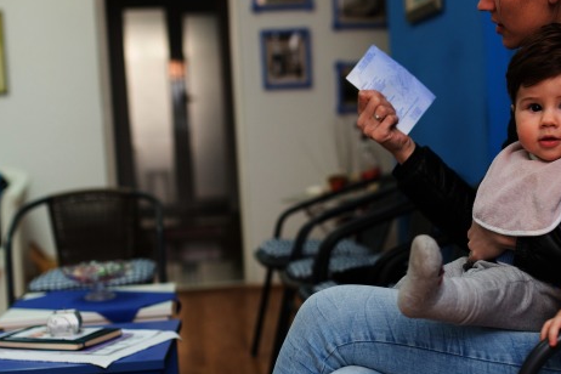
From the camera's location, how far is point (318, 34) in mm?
5757

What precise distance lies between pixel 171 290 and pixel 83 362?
1.04 metres

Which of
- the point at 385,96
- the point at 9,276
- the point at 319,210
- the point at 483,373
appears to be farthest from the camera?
the point at 319,210

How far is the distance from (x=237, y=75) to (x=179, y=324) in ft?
12.5

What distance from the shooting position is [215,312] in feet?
16.0

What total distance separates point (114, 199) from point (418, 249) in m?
2.85

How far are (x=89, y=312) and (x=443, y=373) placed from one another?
1.39m

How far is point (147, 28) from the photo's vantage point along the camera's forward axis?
28.2ft

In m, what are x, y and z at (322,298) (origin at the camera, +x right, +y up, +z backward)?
(0.07, -0.18, -1.41)

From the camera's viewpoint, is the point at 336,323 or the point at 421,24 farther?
the point at 421,24

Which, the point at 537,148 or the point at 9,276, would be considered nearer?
the point at 537,148

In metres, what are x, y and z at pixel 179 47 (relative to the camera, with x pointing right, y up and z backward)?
(-0.97, 1.33, -8.57)

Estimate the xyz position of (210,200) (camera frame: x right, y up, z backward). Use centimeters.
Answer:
(-69, -14, -884)

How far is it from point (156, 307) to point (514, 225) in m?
1.34

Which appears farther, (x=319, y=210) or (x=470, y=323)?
(x=319, y=210)

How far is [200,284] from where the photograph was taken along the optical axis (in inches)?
227

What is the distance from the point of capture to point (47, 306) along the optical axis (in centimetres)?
258

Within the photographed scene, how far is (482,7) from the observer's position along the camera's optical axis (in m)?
1.68

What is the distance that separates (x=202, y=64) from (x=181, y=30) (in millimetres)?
373

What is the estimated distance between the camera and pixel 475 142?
10.4 ft

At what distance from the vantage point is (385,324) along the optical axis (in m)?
1.34

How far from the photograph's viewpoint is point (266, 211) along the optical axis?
5.80 m

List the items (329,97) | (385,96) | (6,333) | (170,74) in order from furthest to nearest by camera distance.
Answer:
(170,74)
(329,97)
(6,333)
(385,96)
